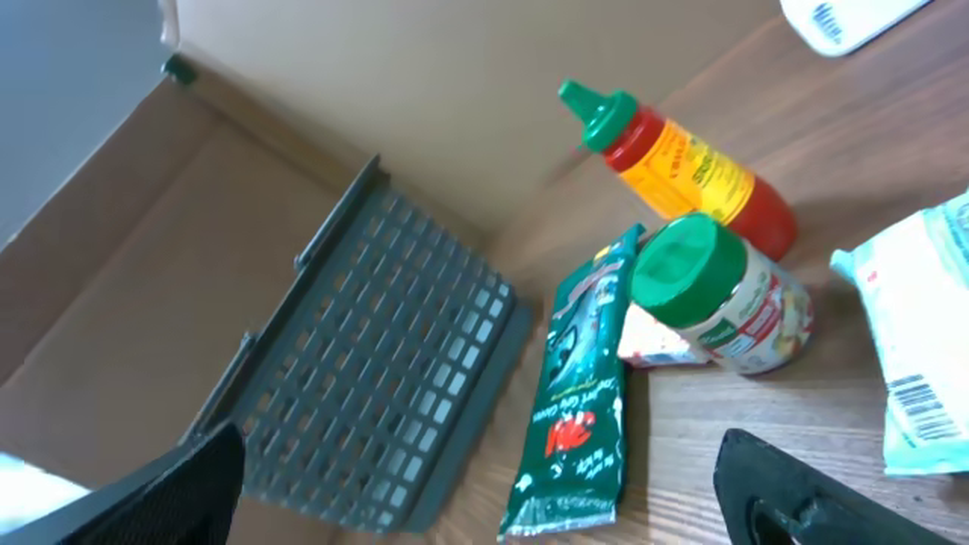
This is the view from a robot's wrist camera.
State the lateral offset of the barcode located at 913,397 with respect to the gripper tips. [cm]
right: 16.5

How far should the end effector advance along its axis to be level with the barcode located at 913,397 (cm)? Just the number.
7.9

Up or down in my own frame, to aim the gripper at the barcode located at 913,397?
down

